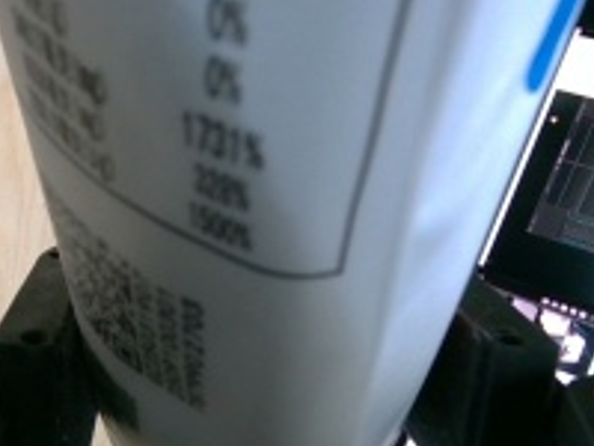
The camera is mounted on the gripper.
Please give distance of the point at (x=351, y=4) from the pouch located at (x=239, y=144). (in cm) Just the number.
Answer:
1.2
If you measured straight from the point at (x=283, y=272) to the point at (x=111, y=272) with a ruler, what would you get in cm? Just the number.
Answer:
1.9
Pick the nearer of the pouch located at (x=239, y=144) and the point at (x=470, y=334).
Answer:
pouch located at (x=239, y=144)
